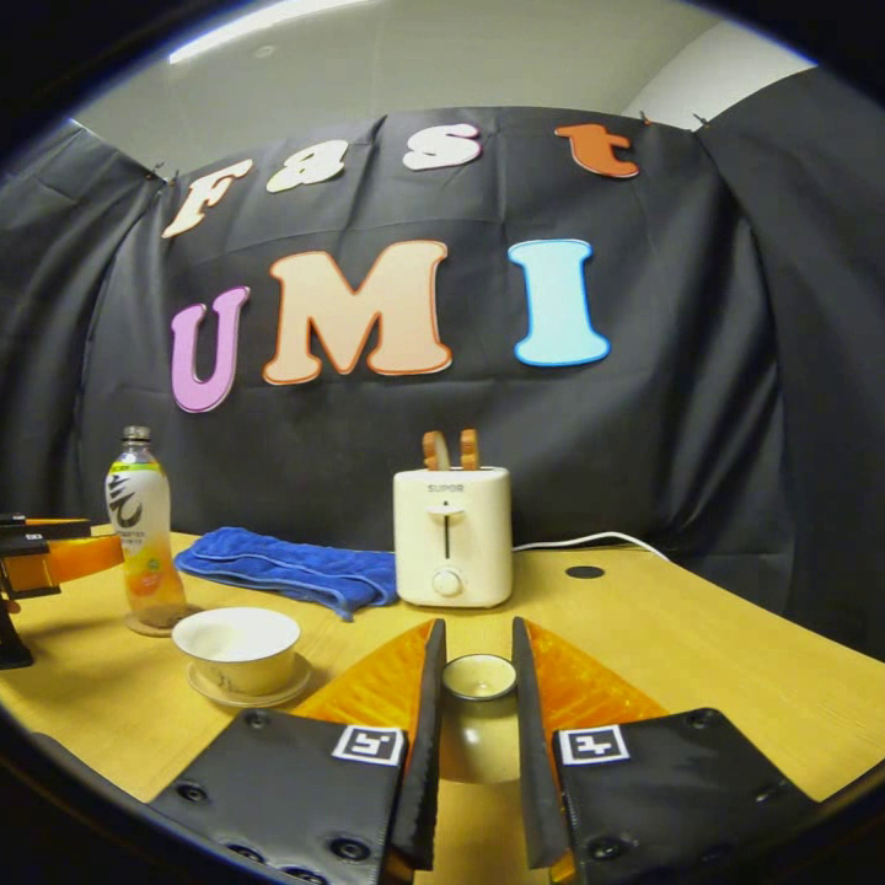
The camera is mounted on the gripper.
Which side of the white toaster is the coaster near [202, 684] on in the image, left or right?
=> Left.
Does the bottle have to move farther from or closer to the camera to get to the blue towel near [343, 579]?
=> Farther.
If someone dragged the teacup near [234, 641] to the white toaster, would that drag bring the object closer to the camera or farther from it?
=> Farther.
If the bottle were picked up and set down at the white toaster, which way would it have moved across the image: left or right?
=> Right.
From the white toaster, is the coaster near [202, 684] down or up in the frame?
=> Down.
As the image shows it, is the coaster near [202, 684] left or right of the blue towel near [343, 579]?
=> Left.
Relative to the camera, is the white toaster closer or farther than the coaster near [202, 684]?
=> Farther.
